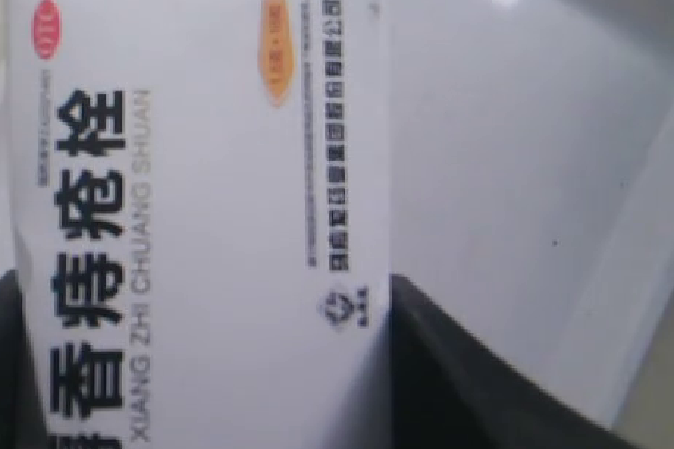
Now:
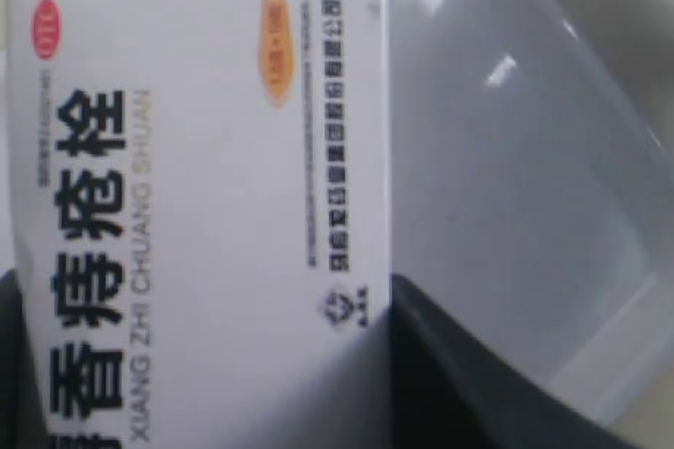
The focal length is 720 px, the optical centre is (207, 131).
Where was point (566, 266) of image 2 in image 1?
[587, 121]
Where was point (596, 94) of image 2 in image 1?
out of view
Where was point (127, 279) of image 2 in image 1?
moved
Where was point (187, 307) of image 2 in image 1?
moved
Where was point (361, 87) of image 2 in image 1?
moved
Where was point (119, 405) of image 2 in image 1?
on the gripper
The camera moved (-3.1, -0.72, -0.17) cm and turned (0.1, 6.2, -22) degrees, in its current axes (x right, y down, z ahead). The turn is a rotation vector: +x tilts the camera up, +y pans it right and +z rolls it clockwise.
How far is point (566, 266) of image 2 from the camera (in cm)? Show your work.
Match in image 1: (587, 121)
Lens distortion: small
Without the rotation = (587, 121) rotated by (-0.1, -6.2, 22) degrees = (472, 245)
Parallax in x = 472 − 566 = -94 px
Pixels from centre = 472 − 207 = 265 px
Depth = (focal length × move right − pixels from centre × move ahead) / parallax = (720 × (-3.1) − 265 × (-0.17)) / (-94) = (-2232 − (-45.05)) / (-94) = -2186.95 / (-94) = 23.3 cm
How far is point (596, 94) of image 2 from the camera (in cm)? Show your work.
Match in image 1: out of view, so can't triangulate
Depth ≈ 24.7 cm
